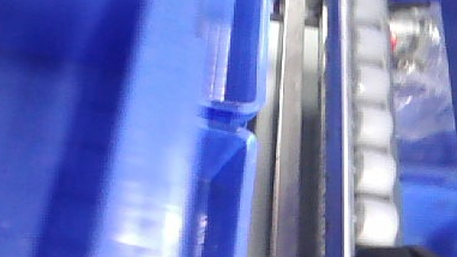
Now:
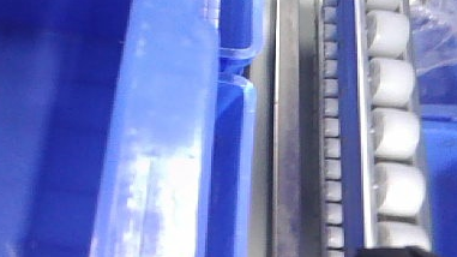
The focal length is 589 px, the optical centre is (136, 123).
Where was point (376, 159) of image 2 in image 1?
[356, 196]
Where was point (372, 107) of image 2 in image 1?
[354, 151]
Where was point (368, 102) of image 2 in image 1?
[351, 147]
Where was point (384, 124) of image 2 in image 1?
[364, 166]
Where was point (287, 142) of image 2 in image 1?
[286, 196]
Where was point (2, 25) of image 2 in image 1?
[31, 58]
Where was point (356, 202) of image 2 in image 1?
[337, 234]
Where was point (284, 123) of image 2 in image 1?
[285, 178]
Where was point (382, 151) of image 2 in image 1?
[361, 190]
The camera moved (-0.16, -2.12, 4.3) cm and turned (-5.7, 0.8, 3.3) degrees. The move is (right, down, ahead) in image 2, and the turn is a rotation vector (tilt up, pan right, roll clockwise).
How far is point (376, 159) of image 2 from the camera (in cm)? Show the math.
Match in image 1: (356, 196)
Lens distortion: small
Corrected for the turn = (356, 196) rotated by (5.7, -0.8, -3.3) degrees = (347, 124)
Shift in y = 124 − 159 = -35 px
Pixels from centre = 124 − 123 = 1 px
Depth = (focal length × move down − pixels from centre × move ahead) / shift = (589 × (-2.12) − 1 × 4.3) / (-35) = (-1248.68 − 4.3) / (-35) = -1252.98 / (-35) = 35.8 cm
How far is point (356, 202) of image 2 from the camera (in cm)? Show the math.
Match in image 1: (337, 234)
Lens distortion: small
Corrected for the turn = (337, 234) rotated by (5.7, -0.8, -3.3) degrees = (330, 163)
Shift in y = 163 − 202 = -39 px
Pixels from centre = 163 − 123 = 40 px
Depth = (focal length × move down − pixels from centre × move ahead) / shift = (589 × (-2.12) − 40 × 4.3) / (-39) = (-1248.68 − 172) / (-39) = -1420.68 / (-39) = 36.4 cm
